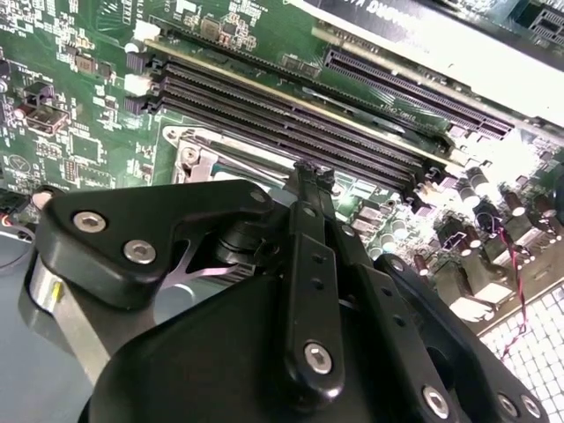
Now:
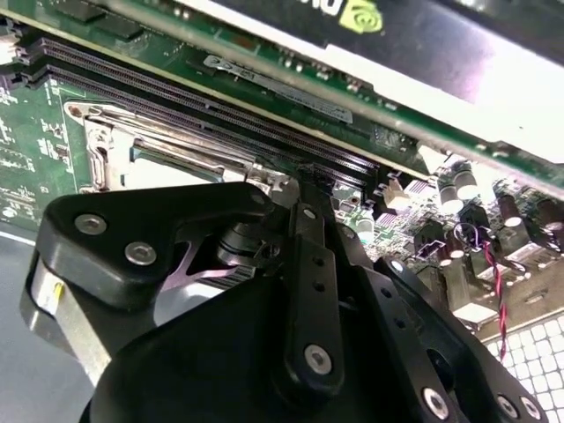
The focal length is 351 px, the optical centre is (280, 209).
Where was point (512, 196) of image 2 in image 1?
[515, 193]
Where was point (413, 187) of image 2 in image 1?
[445, 183]
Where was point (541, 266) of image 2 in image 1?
[543, 248]
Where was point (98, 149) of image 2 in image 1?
[183, 166]
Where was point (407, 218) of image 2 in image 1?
[433, 217]
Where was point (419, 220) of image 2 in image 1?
[442, 218]
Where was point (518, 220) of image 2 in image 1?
[523, 210]
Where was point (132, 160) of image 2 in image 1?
[212, 175]
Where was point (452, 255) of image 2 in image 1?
[471, 244]
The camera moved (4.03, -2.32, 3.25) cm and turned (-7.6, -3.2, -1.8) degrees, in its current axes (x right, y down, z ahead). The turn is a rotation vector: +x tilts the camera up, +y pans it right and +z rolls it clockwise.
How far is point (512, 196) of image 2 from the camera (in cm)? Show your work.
Same point in image 1: (515, 193)
Lens distortion: small
Corrected for the turn = (515, 193) rotated by (7.6, 3.2, 1.8) degrees = (549, 152)
Disparity in y = 152 − 196 = -44 px
Pixels from centre = 152 − 209 = -57 px
Depth = (focal length × move down − pixels from centre × move ahead) ÷ disparity = (351 × (-2.32) − (-57) × 3.25) ÷ (-44) = (-814.32 − (-185.25)) ÷ (-44) = -629.07 ÷ (-44) = 14.3 cm
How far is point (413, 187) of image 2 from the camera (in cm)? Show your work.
Same point in image 1: (445, 183)
Lens distortion: small
Corrected for the turn = (445, 183) rotated by (7.6, 3.2, 1.8) degrees = (474, 140)
Disparity in x = 474 − 413 = 61 px
Pixels from centre = 474 − 280 = 194 px
Depth = (focal length × move right − pixels from centre × move ahead) ÷ disparity = (351 × 4.03 − 194 × 3.25) ÷ 61 = (1414.53 − 630.5) ÷ 61 = 784.03 ÷ 61 = 12.9 cm
